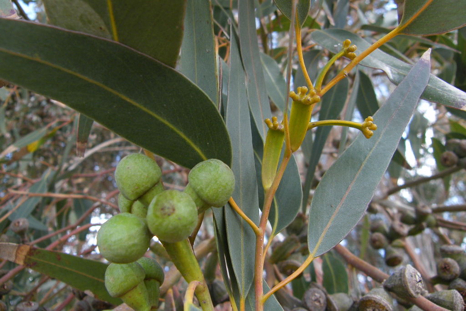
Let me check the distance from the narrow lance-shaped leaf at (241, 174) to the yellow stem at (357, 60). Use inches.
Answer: The distance is about 2.0 in.
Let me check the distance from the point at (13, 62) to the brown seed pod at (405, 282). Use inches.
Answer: The distance is about 5.7 in.
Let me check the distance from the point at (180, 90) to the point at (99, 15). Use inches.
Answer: The distance is about 1.1 in.
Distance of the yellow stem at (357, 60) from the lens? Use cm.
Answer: About 12.8 cm.
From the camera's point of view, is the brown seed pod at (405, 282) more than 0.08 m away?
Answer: Yes.
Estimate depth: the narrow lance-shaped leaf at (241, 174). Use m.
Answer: Maybe 0.133 m.
